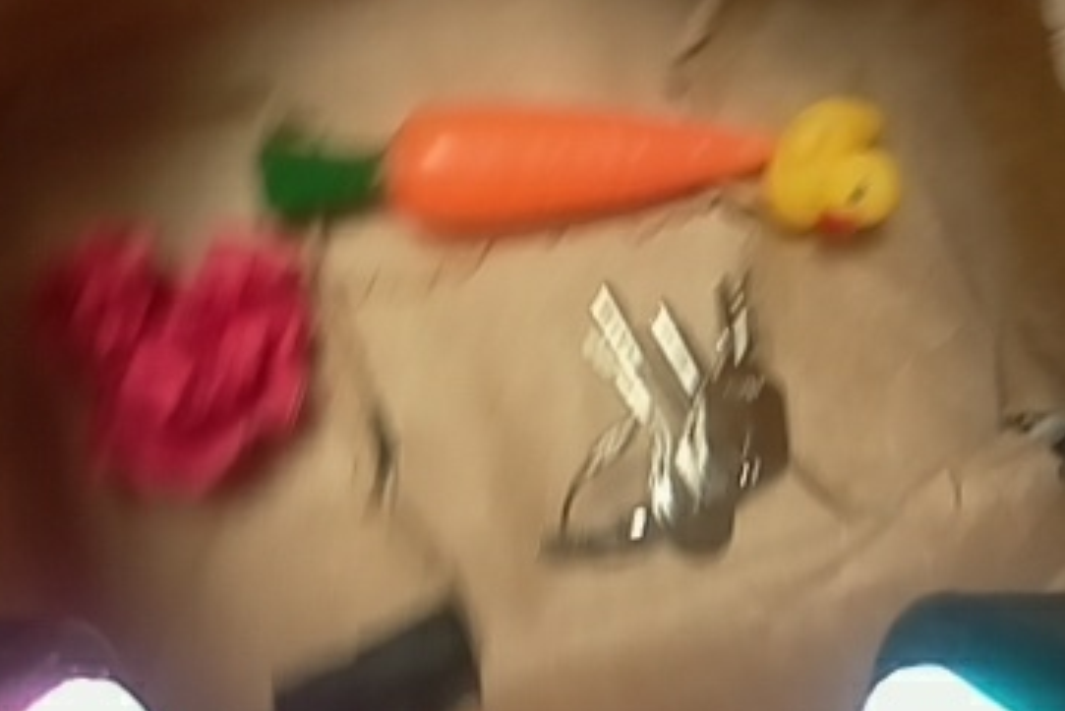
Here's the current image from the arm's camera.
Input: Considering the gripper fingers open to 5 cm, is the yellow rubber duck narrow enough to fit between them? Yes or no?
Output: Yes.
Input: I need the yellow rubber duck at the carrot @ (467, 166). Do I move it left or right in the picture?
Output: Left.
